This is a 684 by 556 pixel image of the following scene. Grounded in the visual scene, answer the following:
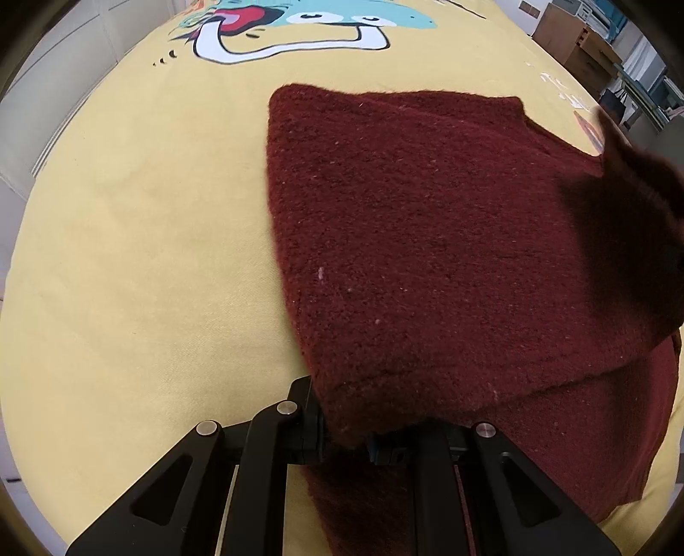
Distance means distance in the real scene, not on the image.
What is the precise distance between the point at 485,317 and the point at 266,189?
5.14 inches

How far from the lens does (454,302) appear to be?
0.099 metres

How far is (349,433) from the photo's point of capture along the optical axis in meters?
0.075

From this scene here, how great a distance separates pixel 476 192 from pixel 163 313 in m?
0.181

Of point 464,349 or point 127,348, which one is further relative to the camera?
point 127,348

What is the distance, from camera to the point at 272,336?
0.118m

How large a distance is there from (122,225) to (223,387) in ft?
0.495

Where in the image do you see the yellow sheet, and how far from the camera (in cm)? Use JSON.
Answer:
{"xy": [141, 257], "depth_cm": 13.6}

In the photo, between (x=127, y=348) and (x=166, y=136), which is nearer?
(x=127, y=348)

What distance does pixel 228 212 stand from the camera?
137mm

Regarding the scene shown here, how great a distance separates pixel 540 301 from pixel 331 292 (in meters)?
0.100

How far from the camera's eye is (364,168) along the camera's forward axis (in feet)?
0.368

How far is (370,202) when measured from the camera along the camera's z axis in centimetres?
10.9

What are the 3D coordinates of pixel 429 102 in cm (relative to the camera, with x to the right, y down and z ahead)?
(5.2, -11.6, 12.7)

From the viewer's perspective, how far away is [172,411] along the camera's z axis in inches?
4.32

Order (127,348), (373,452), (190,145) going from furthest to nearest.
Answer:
(190,145) > (127,348) > (373,452)

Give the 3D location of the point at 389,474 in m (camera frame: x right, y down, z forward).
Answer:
(0.017, 0.072, 0.084)

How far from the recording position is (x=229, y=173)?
143mm
